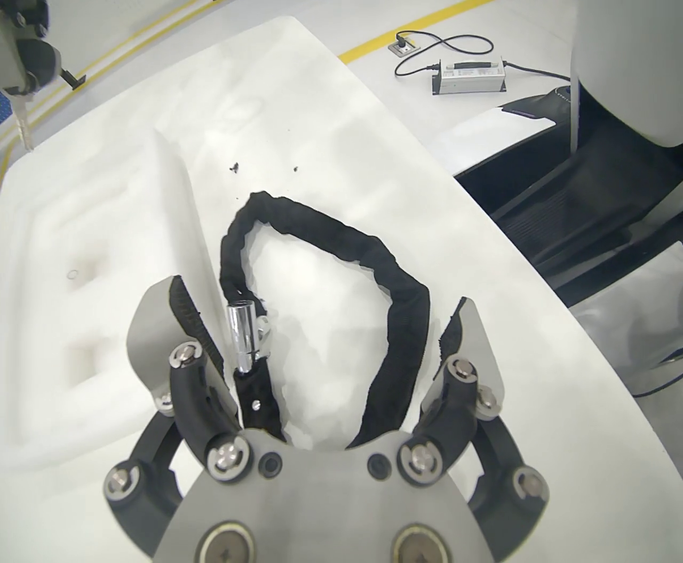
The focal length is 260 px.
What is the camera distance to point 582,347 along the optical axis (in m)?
0.167

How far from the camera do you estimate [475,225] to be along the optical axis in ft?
0.703

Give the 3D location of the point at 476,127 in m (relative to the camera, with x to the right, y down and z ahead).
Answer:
(0.335, -0.354, 0.549)

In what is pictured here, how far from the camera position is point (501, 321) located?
0.601 feet

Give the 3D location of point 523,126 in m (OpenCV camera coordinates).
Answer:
(0.415, -0.337, 0.508)

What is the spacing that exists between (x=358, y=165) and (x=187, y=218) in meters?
0.191

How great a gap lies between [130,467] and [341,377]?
14.0 centimetres

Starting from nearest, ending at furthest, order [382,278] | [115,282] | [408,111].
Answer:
[382,278], [115,282], [408,111]

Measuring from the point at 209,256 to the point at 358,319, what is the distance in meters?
0.163

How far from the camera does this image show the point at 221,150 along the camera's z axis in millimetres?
313

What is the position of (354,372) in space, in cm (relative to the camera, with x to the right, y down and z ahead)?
(2.1, 6.4, 18.9)

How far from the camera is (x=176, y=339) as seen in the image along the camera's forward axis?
8.7 cm

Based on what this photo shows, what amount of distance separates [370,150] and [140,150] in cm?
25.6

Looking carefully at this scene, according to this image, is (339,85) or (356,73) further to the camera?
(356,73)

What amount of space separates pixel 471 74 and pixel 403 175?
1134 mm

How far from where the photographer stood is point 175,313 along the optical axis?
90 millimetres

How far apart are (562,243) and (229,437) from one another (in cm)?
61.7

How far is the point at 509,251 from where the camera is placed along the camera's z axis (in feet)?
0.658

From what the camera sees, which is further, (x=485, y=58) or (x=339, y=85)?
(x=485, y=58)

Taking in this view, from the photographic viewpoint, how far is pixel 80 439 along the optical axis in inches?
6.72

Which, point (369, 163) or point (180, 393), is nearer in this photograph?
point (180, 393)

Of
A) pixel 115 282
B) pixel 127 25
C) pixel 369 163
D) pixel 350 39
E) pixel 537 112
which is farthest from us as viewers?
pixel 127 25

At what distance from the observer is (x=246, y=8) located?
67.50 inches
